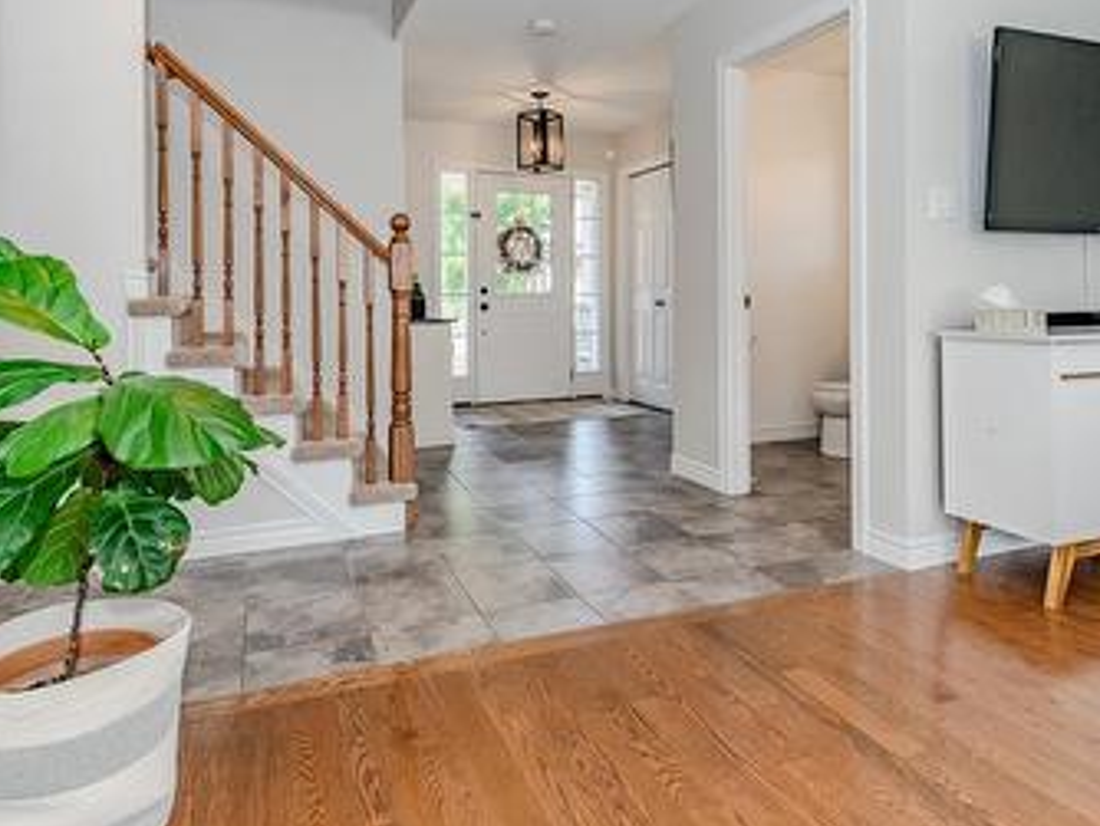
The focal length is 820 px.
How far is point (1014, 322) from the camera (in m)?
2.608
